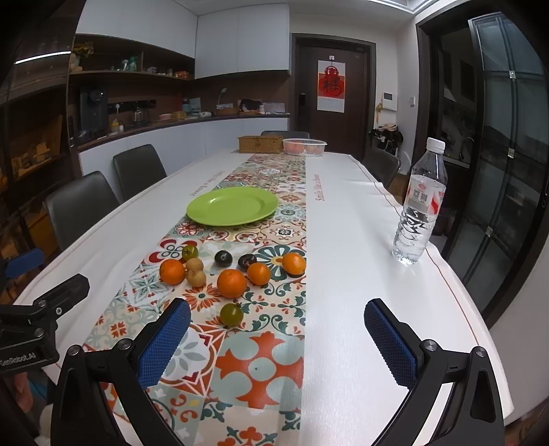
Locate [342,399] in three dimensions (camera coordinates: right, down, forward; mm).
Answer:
(64, 160, 154)

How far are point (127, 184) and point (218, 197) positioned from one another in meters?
0.827

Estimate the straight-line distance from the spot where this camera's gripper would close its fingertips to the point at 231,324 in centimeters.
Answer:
12.6

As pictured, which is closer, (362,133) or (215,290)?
(215,290)

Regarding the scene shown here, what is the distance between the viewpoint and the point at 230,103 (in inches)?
80.42

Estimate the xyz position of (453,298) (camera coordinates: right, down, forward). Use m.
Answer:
(0.292, 0.105, 0.251)

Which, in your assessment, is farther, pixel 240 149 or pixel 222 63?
pixel 222 63

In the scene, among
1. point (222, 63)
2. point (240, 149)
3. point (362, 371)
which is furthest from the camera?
point (222, 63)

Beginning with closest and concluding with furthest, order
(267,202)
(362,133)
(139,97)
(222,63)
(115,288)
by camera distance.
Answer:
(115,288), (267,202), (139,97), (222,63), (362,133)

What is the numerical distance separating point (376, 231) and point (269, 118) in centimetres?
190.7

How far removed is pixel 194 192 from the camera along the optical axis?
621mm

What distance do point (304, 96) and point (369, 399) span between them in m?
2.674

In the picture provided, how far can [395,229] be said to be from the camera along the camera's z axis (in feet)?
1.445

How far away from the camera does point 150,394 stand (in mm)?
143

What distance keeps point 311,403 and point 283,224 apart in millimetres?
344

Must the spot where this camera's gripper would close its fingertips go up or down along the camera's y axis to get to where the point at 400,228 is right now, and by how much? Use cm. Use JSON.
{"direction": "up", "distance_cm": 5.0}

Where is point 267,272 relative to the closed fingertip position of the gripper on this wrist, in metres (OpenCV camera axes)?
(-0.016, 0.013, 0.155)

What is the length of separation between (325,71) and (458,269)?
2452 mm

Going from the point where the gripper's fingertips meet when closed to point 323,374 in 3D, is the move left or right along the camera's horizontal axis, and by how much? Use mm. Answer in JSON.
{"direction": "right", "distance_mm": 46}

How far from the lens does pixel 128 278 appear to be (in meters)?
0.288

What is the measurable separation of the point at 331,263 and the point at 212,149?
2160mm

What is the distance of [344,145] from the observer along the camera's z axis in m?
2.353

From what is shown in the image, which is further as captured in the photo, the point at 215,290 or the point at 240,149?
the point at 240,149

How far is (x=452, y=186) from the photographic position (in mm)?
1660

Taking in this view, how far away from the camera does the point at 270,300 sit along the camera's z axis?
27.0 cm

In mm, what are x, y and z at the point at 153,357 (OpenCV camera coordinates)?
(-49, 48, 63)

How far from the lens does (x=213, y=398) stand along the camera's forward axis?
0.153 m
